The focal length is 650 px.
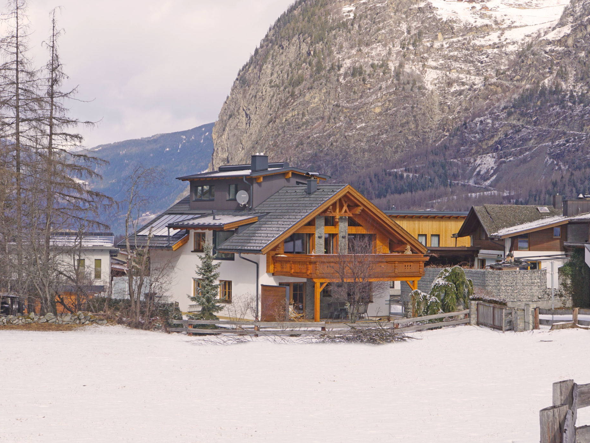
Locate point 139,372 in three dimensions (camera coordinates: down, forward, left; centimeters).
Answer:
(461, 1974, 475)

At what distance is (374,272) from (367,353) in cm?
1164

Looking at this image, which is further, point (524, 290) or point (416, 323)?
point (524, 290)

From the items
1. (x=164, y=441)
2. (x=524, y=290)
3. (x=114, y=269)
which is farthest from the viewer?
(x=114, y=269)

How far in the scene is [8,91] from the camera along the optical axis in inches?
1304

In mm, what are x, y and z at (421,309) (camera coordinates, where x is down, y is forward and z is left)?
(4362, 32167, -6263)

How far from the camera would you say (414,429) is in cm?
1299

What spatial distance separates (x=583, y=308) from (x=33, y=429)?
128ft

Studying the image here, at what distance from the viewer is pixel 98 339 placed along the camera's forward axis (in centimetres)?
2557

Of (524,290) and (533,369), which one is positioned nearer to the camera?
(533,369)

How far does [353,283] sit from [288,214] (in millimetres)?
5601

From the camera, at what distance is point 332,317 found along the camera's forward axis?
36.7 metres

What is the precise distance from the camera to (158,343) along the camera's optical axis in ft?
83.4

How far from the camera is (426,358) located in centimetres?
2235

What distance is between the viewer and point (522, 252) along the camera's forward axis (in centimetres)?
4899

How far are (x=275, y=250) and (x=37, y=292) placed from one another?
12341 millimetres

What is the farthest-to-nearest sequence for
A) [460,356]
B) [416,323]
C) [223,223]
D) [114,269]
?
[114,269] > [223,223] > [416,323] > [460,356]

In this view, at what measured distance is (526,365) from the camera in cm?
2009

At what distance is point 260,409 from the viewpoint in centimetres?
1516

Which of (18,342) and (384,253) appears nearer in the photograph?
(18,342)

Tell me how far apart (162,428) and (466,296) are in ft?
70.6

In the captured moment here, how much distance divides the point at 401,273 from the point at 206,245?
443 inches

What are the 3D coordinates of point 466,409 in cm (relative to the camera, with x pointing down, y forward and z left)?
(423, 1463, -384)
